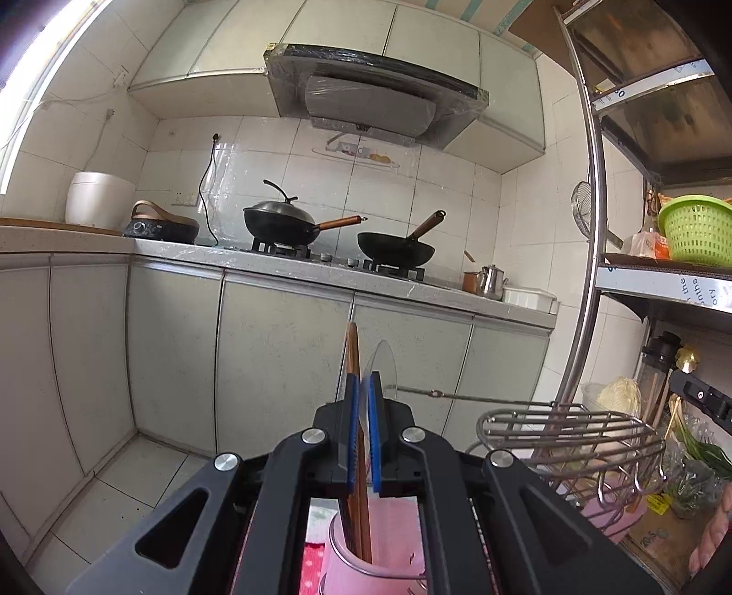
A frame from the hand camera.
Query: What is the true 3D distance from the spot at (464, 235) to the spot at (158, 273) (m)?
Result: 1.411 metres
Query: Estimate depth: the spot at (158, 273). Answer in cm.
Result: 72.4 centimetres
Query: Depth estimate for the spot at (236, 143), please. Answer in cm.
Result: 119.4 centimetres
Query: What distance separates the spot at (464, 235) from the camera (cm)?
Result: 141.6 centimetres
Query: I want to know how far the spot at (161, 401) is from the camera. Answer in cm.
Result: 78.4 centimetres
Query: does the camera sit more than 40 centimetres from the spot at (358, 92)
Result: yes
